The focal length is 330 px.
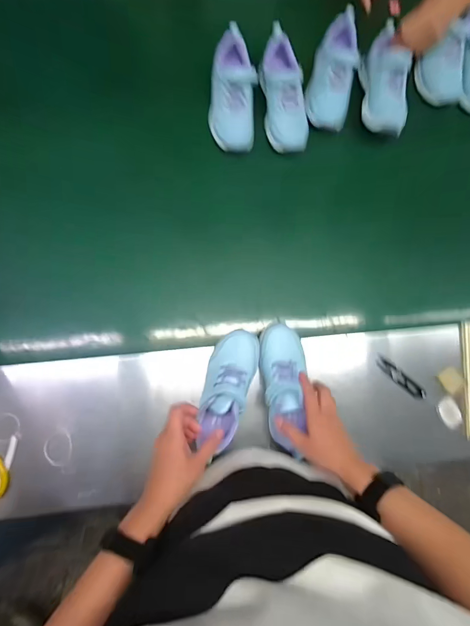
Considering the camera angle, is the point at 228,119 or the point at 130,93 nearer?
the point at 228,119

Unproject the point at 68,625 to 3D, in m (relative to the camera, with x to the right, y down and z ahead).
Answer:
(-0.156, 0.294, 0.310)

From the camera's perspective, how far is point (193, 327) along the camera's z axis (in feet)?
2.952

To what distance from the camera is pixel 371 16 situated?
0.655 meters

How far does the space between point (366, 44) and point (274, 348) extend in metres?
0.643

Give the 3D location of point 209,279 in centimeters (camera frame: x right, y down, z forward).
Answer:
(-7.0, -9.1, 90.8)

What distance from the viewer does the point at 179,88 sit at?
762 millimetres

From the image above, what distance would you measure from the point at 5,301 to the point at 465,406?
2.857 feet

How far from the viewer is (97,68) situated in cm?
67.3

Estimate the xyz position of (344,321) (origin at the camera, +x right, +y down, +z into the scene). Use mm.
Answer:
(216, 18, 655)

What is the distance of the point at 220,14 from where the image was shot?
2.413 feet

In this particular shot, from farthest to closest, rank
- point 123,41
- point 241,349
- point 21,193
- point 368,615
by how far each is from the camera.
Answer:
point 123,41 → point 21,193 → point 241,349 → point 368,615

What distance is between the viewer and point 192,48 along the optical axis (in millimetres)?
745

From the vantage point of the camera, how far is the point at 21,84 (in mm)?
577

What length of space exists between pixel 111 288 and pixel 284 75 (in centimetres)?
56.0

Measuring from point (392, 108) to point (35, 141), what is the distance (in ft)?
2.182

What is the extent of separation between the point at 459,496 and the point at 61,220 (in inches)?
66.88

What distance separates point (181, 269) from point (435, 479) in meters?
1.334

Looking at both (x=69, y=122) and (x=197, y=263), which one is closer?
(x=69, y=122)

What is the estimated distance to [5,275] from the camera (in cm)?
61.6

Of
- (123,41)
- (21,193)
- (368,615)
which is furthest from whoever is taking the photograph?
(123,41)

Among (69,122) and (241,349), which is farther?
(69,122)

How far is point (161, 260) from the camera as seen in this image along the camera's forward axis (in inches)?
33.23
